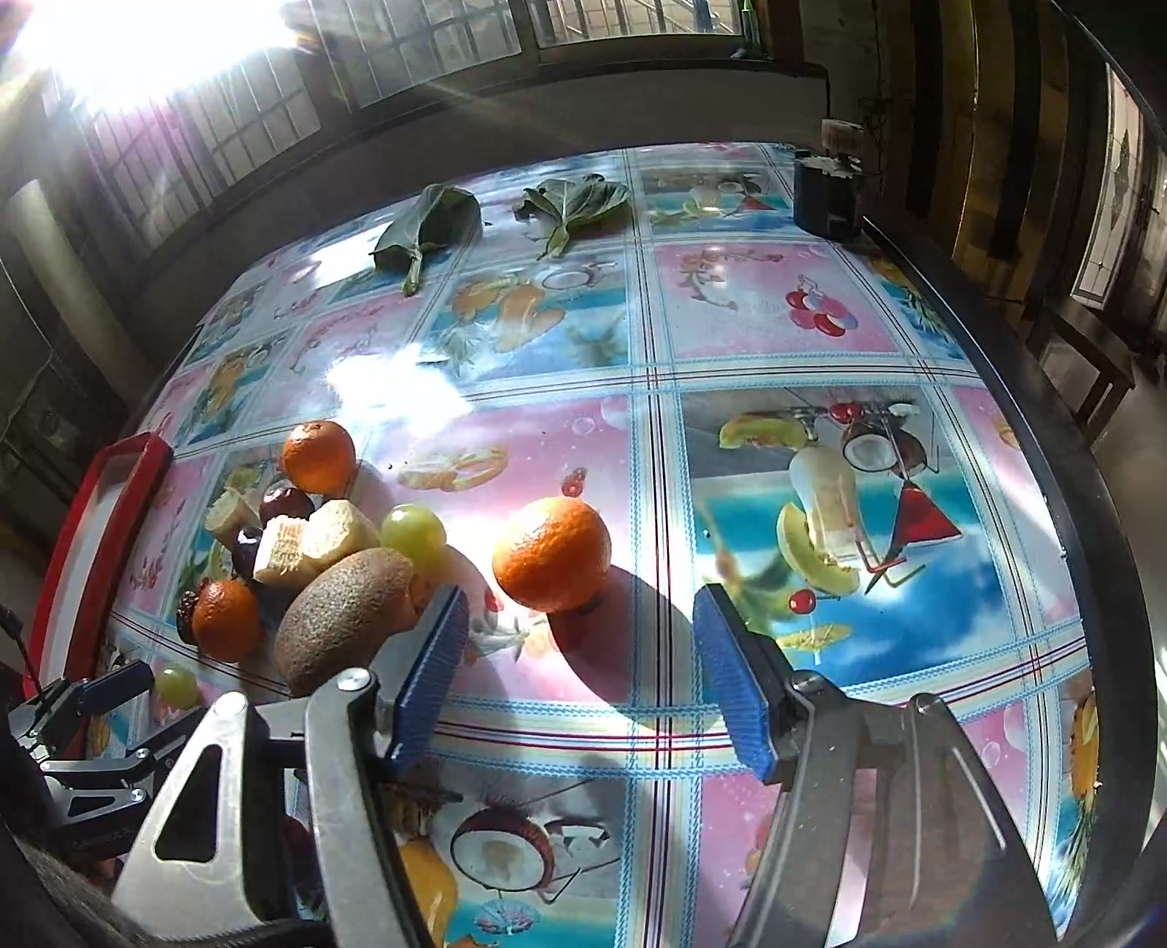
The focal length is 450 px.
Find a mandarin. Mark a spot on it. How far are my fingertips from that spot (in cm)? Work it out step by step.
Where the fingertips would meet: at (582, 604), depth ≈ 12.9 cm
Mandarin: at (553, 551), depth ≈ 12.4 cm
Forward = object depth - fingertip depth = 12.4 - 12.9 = -0.5 cm
Right of the fingertips ≈ -0.8 cm
Down from the fingertips ≈ -1.7 cm
Total distance = sqrt(forward^2 + right^2 + down^2) = sqrt((-0.5)^2 + (-0.8)^2 + (-1.7)^2) = 1.9 cm
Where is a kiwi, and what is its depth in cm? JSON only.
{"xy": [334, 626], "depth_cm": 11.4}
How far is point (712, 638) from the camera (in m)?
0.098
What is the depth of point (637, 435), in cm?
18.2
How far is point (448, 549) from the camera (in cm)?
16.8
